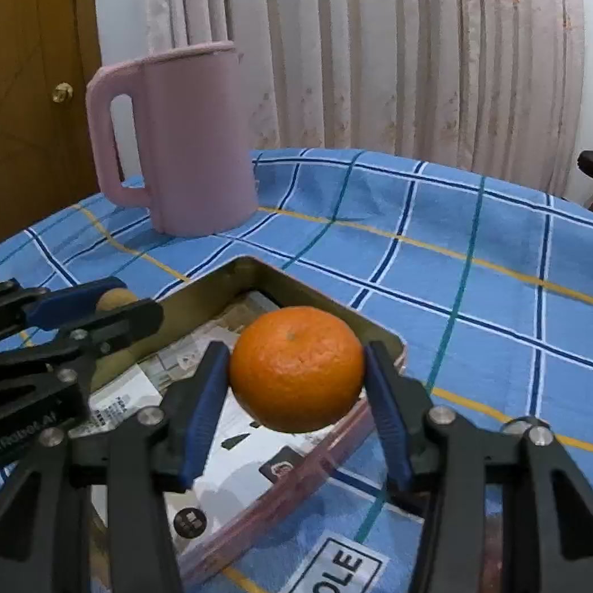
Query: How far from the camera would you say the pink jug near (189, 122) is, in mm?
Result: The pink jug near (189, 122) sits about 328mm away.
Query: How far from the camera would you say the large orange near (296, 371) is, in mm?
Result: The large orange near (296, 371) sits about 101mm away.
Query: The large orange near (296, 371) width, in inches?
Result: My estimate is 1.7in.
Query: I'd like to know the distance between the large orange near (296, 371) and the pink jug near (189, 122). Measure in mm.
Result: About 309mm, straight-line.
